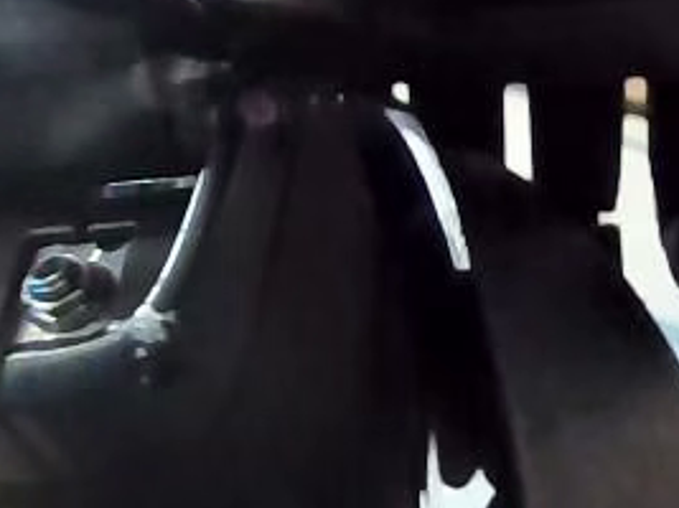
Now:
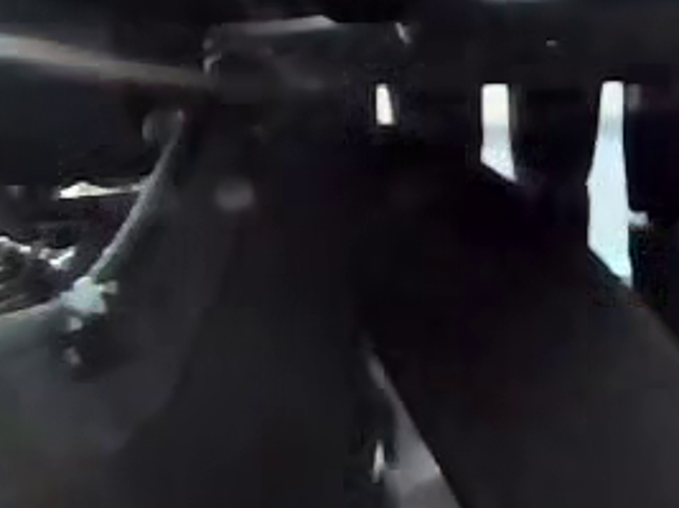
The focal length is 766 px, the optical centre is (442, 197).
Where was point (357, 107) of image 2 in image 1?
moved
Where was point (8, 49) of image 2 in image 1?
moved
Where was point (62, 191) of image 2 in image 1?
moved
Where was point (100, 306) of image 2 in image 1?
moved
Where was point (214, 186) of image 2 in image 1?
on the gripper
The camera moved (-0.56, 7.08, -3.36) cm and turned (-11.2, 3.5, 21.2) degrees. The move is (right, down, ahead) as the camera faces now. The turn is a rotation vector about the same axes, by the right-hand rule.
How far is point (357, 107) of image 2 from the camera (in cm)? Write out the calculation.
In image 1: it moved, so can't triangulate
Depth by eye ≈ 7.8 cm
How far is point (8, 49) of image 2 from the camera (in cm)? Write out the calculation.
In image 1: it moved, so can't triangulate
Depth by eye ≈ 6.1 cm
